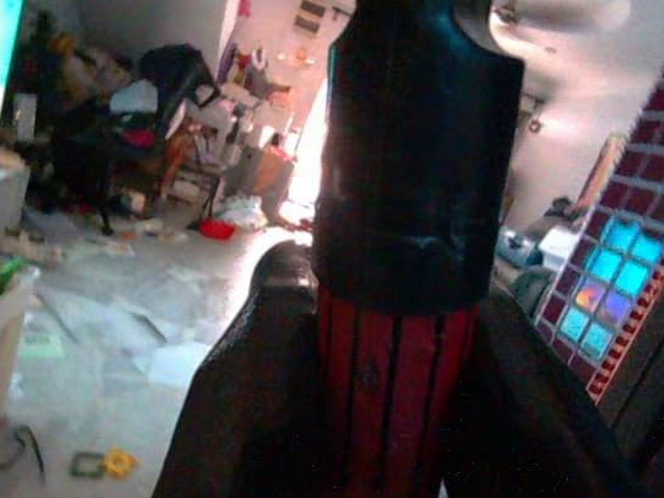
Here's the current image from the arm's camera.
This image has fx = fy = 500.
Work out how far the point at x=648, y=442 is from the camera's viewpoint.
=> 26.5 inches
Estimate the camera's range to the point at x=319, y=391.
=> 2.6 inches
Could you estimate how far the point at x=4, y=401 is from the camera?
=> 43.7 inches
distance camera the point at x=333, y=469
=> 2.8 inches
